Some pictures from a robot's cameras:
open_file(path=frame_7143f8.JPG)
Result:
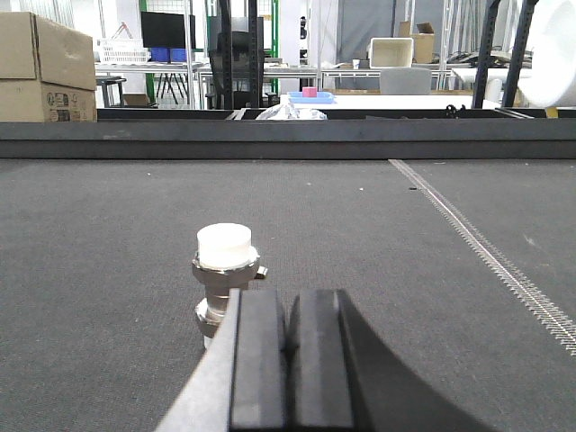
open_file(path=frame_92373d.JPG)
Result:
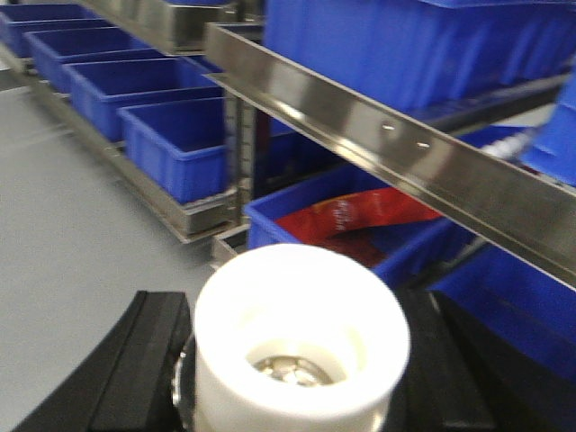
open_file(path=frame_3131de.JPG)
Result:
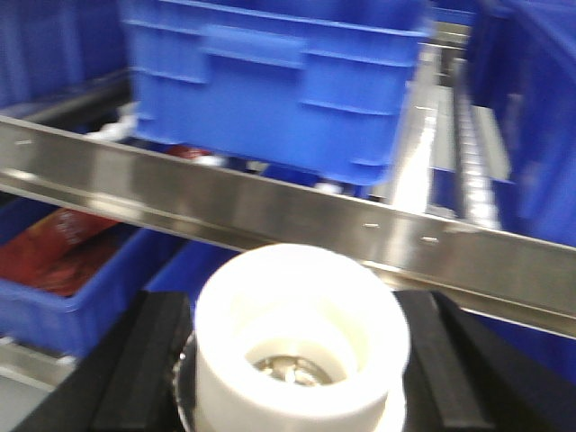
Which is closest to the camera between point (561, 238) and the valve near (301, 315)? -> valve near (301, 315)
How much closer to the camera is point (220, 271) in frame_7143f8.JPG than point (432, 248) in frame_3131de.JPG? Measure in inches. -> 4
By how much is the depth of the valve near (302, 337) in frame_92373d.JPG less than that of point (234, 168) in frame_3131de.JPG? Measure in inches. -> 16
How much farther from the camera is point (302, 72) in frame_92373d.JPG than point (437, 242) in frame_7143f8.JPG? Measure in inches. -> 6
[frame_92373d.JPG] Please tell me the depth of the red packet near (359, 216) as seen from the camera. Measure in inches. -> 50
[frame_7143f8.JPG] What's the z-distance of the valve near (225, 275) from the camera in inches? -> 13
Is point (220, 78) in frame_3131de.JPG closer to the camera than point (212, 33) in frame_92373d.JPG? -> Yes
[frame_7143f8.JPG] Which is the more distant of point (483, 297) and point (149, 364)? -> point (483, 297)
